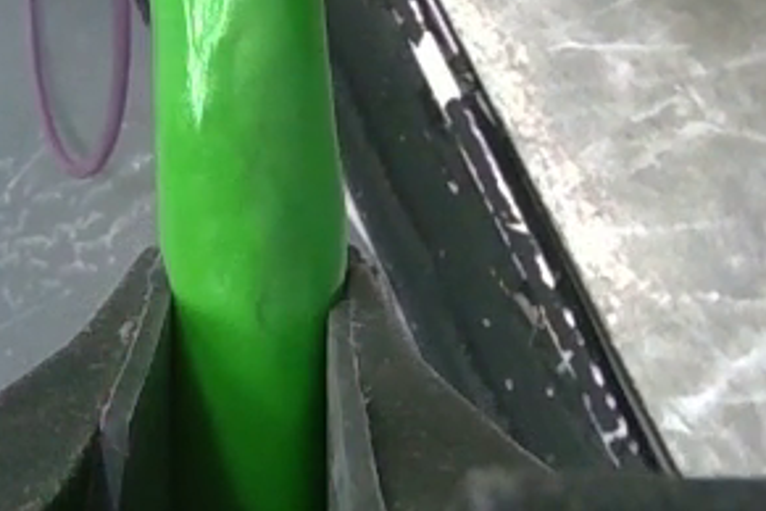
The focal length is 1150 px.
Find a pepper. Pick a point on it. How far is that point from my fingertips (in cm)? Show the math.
Where the fingertips would meet: at (263, 276), depth ~ 14.9 cm
Pepper: at (251, 217), depth ~ 11.9 cm
Ahead = object depth - fingertip depth = 11.9 - 14.9 = -3.0 cm
Right of the fingertips ~ 0.0 cm
Down from the fingertips ~ -1.0 cm
Total distance = sqrt(ahead**2 + right**2 + down**2) = sqrt((-3.0)**2 + 0.0**2 + (-1.0)**2) = 3.2 cm
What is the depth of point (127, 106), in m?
0.548
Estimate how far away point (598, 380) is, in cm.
40.9
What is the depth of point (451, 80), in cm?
45.6
